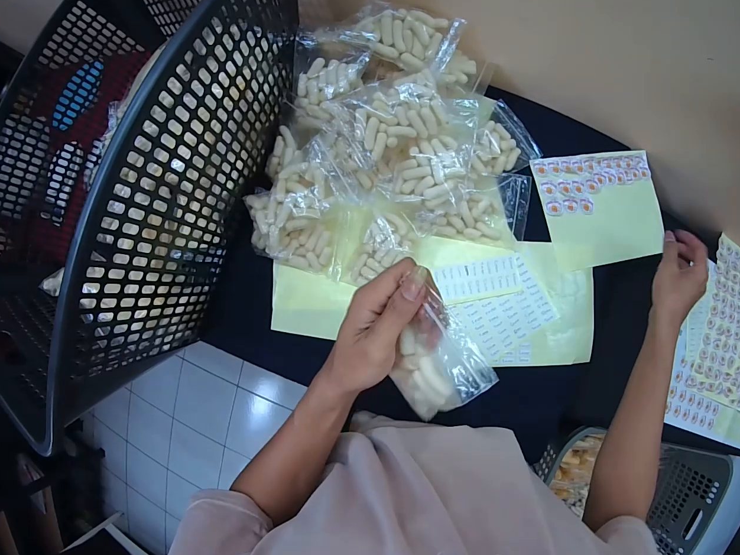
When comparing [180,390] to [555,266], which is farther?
[180,390]

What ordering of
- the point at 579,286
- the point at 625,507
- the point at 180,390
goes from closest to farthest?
the point at 625,507, the point at 579,286, the point at 180,390

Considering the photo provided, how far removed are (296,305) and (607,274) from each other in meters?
0.447

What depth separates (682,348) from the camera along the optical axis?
46.6 centimetres

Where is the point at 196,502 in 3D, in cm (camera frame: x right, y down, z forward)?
(-18.0, 21.5, 28.0)

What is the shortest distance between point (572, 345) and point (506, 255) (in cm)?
15.3

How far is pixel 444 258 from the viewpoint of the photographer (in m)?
0.464

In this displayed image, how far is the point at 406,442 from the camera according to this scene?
0.330 meters

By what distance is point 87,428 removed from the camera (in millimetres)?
1610

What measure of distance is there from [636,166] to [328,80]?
1.520ft

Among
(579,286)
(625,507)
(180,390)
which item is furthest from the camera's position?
(180,390)

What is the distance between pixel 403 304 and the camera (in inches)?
10.04

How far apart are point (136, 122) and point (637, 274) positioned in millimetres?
669

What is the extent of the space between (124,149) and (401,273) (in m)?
0.225

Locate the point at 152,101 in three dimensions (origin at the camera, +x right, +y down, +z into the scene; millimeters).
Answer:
(-160, -131, 208)

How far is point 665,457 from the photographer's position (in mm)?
676

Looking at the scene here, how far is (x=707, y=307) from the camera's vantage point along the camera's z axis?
1.518ft

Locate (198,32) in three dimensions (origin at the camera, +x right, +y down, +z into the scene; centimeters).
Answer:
(-13.9, -19.6, 21.6)

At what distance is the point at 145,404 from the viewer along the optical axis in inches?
60.61

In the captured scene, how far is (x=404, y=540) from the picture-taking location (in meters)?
0.178

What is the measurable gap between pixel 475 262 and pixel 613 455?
0.972 feet

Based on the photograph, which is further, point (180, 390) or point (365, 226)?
point (180, 390)
